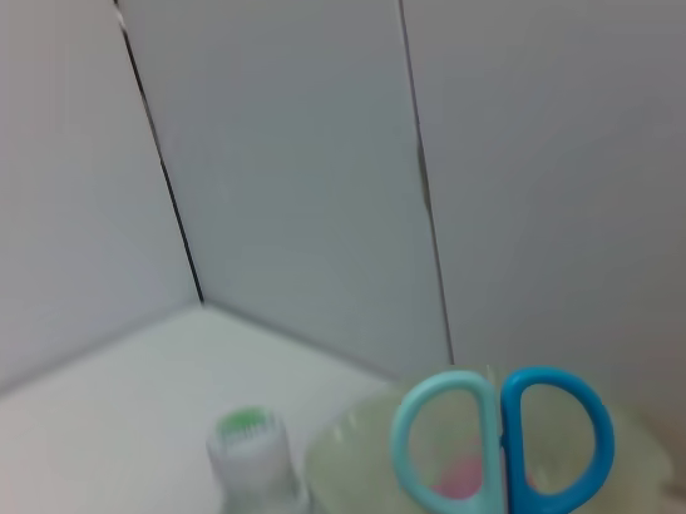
Query: How far away from the viewer does pixel (265, 271) sit?
Result: 76 cm.
Query: Please compute the straight-line distance between pixel (297, 87) and pixel (144, 208).
Result: 31 cm.
Query: How far from the camera would you say pixel (144, 208) is?
Result: 84 cm.
Query: how far pixel (250, 30) from pixel (110, 385)
Result: 37 cm.
Query: Pixel (250, 30) is how far from the camera?
Result: 62 cm.
Query: Judging from the image, how far is pixel (623, 359) from pixel (265, 271)?
Result: 39 cm.
Query: nearer the camera? pixel (623, 359) or pixel (297, 87)
Result: Pixel (623, 359).
Query: What is the distance between the camera and pixel (110, 385)?
Result: 75 cm.
